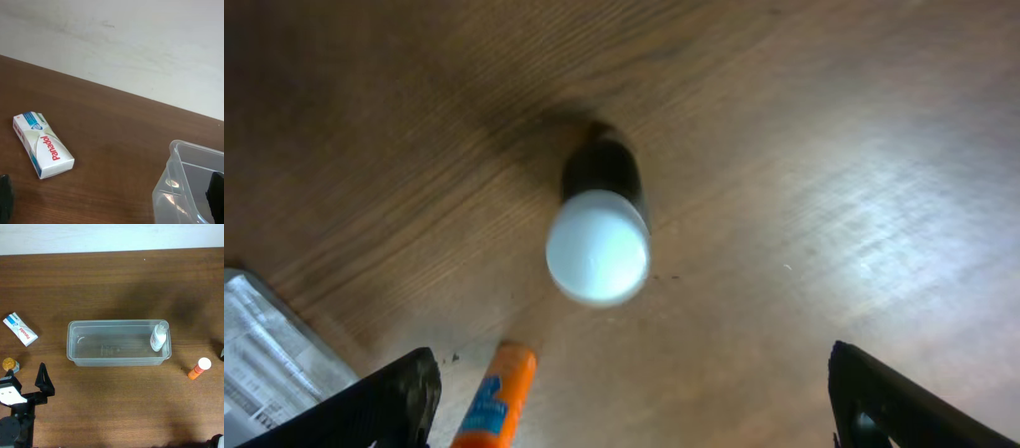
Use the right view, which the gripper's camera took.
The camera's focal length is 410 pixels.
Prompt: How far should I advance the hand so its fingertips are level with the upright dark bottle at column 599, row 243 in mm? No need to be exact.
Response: Around 28 mm.

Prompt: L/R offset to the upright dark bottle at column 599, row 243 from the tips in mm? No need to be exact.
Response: Left: 5 mm.

